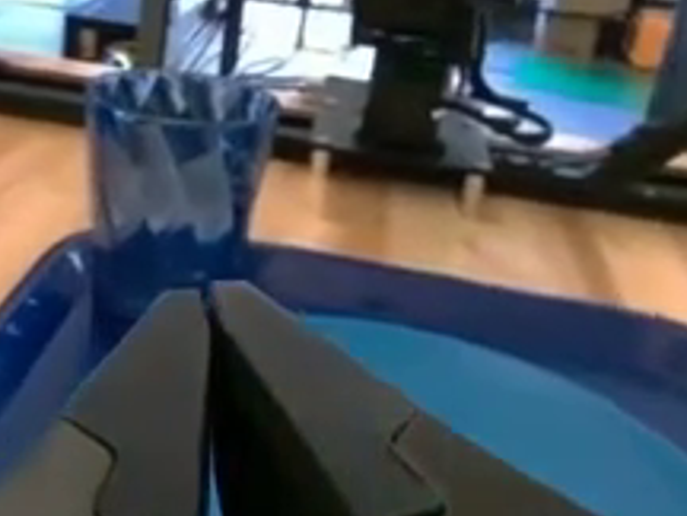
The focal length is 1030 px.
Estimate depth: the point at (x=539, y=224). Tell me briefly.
The point at (x=539, y=224) sits about 28.9 in away.
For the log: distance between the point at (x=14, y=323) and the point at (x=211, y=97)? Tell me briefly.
6.0 in or so.
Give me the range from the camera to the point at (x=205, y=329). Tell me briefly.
About 3.7 in from the camera.
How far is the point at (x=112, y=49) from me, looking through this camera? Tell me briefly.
It's roughly 98.7 in from the lens.
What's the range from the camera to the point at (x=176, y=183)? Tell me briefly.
The depth is 17.7 in.
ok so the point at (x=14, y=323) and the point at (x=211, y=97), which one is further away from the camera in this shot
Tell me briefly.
That would be the point at (x=211, y=97).
